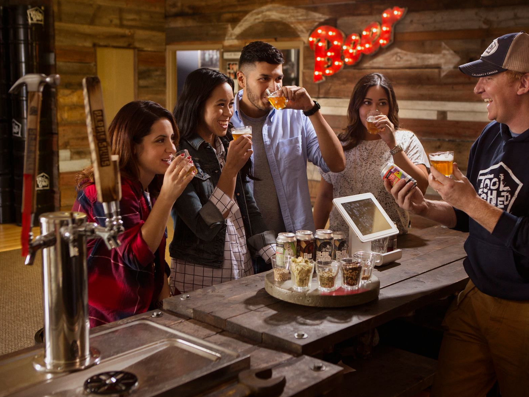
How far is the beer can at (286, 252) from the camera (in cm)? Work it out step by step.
Endpoints: (287, 232), (285, 268)
True span ≈ 13.1 cm
Span in the image = √((287 - 285)² + (268 - 232)²) = 36 px
Focal length ≈ 570 px
Depth = focal length × true span / span in the image = 570 × 13.1 / 36 = 207.4 cm
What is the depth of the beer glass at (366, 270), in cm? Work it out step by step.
Endpoints: (363, 251), (363, 284)
True span ≈ 12.1 cm
Span in the image = 284 - 251 = 33 px
Depth = focal length × true span / span in the image = 570 × 12.1 / 33 = 209.0 cm
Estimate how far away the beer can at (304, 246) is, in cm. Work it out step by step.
Endpoints: (304, 230), (306, 258)
True span ≈ 10.7 cm
Span in the image = √((306 - 304)² + (258 - 230)²) = 28 px
Depth = focal length × true span / span in the image = 570 × 10.7 / 28 = 217.8 cm
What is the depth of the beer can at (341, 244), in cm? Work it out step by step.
Endpoints: (339, 231), (339, 261)
True span ≈ 11.6 cm
Span in the image = 261 - 231 = 30 px
Depth = focal length × true span / span in the image = 570 × 11.6 / 30 = 220.4 cm
